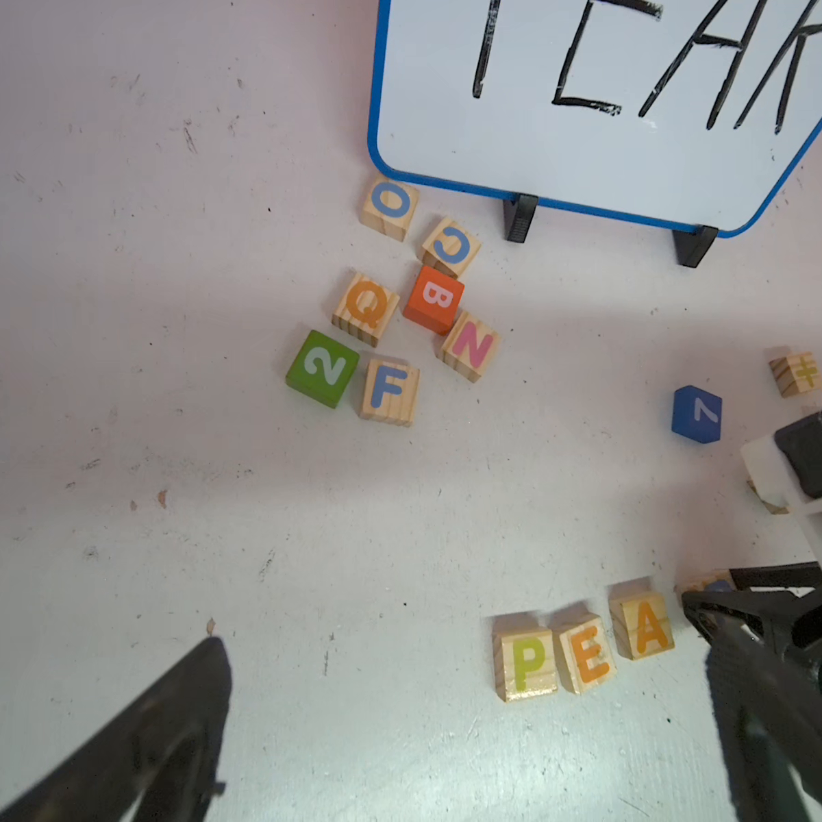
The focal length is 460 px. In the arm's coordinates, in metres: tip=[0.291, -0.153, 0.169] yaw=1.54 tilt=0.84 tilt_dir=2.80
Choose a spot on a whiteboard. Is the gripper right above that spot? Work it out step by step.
Whiteboard: pixel (611, 155)
Spot straight below the gripper: (353, 604)
Error right in the picture ≈ 0.144 m
Error up in the picture ≈ 0.258 m
Picture right, in the arm's axes = (cos(yaw), sin(yaw)) = (cos(1.54), sin(1.54)) = (0.031, 1.000)
Picture up, in the arm's axes = (-sin(yaw), cos(yaw)) = (-1.000, 0.031)
Move = error right · picture right + error up · picture up = 0.144 · (0.031, 1.000) + 0.258 · (-1.000, 0.031) = (-0.254, 0.152) m
New position = tip + move = (0.291, -0.153) + (-0.254, 0.152) = (0.037, -0.001) m
Length of the move = √((-0.254)² + 0.152²) = 0.296 m
Lined up (within 0.02 m)? 0.296 ≥ 0.02, so no
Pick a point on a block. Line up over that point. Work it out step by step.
Block: pixel (645, 625)
Spot straight below the gripper: (353, 604)
Error right in the picture ≈ 0.169 m
Error up in the picture ≈ -0.014 m
Picture right, in the arm's axes = (cos(yaw), sin(yaw)) = (cos(1.54), sin(1.54)) = (0.031, 1.000)
Picture up, in the arm's axes = (-sin(yaw), cos(yaw)) = (-1.000, 0.031)
Move = error right · picture right + error up · picture up = 0.169 · (0.031, 1.000) + (-0.014) · (-1.000, 0.031) = (0.019, 0.169) m
New position = tip + move = (0.291, -0.153) + (0.019, 0.169) = (0.310, 0.016) m
Length of the move = √(0.019² + 0.169²) = 0.170 m
Already lined up (within 0.02 m)? 0.170 ≥ 0.02, so no
